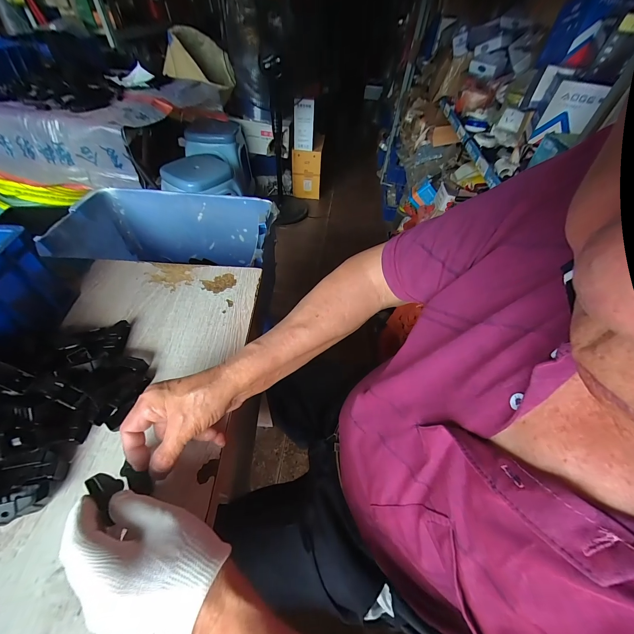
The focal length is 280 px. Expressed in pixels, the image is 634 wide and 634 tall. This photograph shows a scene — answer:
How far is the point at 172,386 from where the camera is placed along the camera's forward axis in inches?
11.46

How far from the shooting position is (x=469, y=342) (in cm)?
22.7

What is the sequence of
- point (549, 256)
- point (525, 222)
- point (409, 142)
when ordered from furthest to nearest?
1. point (409, 142)
2. point (525, 222)
3. point (549, 256)

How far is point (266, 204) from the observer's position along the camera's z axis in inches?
30.61

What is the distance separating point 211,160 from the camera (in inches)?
55.27

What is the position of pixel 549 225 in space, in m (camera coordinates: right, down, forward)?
(0.169, -0.067, 0.202)

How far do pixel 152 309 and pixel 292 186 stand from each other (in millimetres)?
2020

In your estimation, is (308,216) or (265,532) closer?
(265,532)

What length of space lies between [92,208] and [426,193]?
1171 mm

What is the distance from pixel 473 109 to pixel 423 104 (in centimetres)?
99.0

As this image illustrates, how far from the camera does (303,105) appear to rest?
5.435 feet

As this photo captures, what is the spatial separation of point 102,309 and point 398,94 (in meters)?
2.652

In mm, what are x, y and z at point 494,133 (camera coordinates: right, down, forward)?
(512, -530, 803)

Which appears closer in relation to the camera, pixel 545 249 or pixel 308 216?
pixel 545 249

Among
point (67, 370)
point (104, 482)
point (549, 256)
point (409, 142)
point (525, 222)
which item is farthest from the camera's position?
point (409, 142)

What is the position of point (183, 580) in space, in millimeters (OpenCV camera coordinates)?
(-101, 199, 210)

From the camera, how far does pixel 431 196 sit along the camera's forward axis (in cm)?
116.1

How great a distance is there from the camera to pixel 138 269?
1.662 ft

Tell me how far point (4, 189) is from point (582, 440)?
2111mm

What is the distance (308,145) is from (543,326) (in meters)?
2.194

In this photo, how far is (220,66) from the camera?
1.431m

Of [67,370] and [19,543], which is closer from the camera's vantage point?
[19,543]

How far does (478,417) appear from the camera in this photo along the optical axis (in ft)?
0.682
